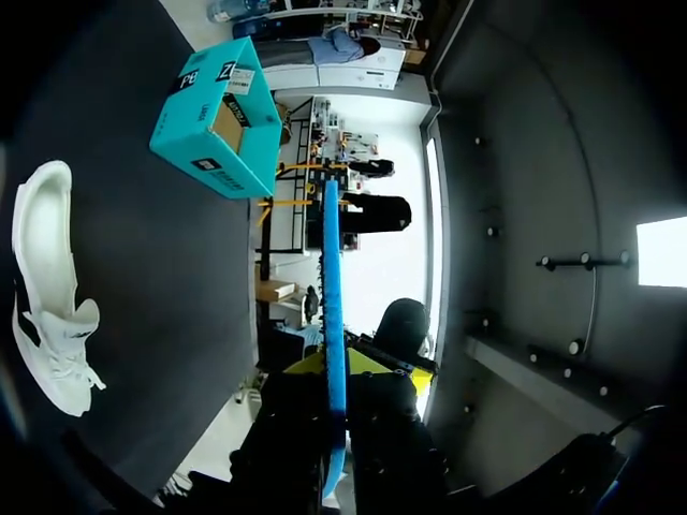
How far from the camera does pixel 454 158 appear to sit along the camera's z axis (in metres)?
2.945

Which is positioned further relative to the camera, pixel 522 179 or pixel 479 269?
pixel 479 269

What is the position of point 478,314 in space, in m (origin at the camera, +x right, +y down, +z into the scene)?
(2.030, 0.771, 2.872)

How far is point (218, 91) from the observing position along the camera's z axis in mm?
264

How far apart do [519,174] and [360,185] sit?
2.303 metres

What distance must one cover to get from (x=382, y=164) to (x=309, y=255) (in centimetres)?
157.3

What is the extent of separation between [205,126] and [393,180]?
3328 mm

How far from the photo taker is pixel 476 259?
2.895m

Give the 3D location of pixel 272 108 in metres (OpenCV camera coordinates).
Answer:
(-0.219, -0.486, 0.571)

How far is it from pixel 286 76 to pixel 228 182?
2.921m

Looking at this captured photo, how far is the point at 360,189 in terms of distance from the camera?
3.214m

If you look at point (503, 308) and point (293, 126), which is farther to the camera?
point (293, 126)

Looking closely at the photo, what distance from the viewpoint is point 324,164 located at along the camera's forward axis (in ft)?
8.748

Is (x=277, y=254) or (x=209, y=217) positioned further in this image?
(x=277, y=254)

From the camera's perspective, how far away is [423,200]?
10.747 feet

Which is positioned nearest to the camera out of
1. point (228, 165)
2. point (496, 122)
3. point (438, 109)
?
point (228, 165)

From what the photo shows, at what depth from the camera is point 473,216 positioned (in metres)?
2.908

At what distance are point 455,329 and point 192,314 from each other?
10.745 ft

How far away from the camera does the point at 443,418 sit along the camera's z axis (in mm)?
2827

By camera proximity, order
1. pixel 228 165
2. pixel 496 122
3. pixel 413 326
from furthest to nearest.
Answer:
pixel 496 122
pixel 228 165
pixel 413 326

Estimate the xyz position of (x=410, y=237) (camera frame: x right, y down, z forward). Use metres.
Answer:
(1.020, -0.375, 3.232)

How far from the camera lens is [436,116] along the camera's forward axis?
9.561 feet

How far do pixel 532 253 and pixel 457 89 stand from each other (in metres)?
2.696
